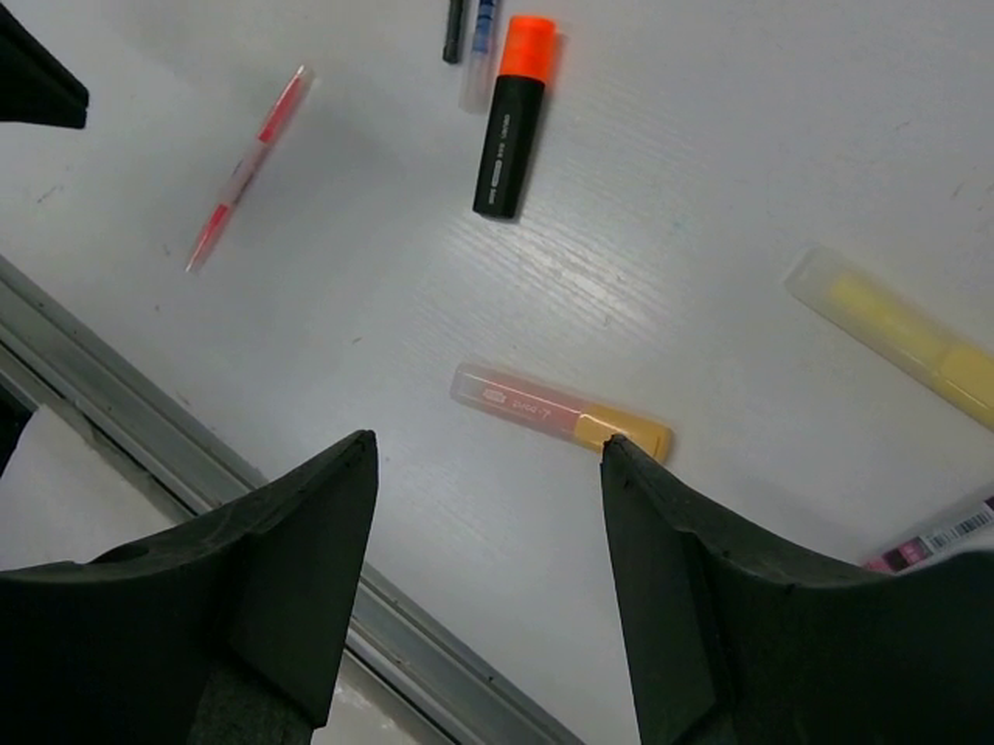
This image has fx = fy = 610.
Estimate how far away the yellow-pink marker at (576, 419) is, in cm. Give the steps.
True size ~ 12.0 cm
Endpoints: (453, 379), (670, 450)
Size in pixels = sqrt((670 - 453)**2 + (450 - 379)**2) = 228 px
Distance = focal length * true size / size in pixels = 610 * 12.0 / 228 = 32.1 cm
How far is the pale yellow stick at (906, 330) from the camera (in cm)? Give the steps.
True size ~ 2.6 cm
Endpoints: (886, 359), (921, 309)
Size in pixels = sqrt((921 - 886)**2 + (359 - 309)**2) = 61 px
Distance = focal length * true size / size in pixels = 610 * 2.6 / 61 = 26.0 cm
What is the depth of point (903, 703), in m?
0.04
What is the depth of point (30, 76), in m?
0.28
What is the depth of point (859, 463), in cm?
28.1
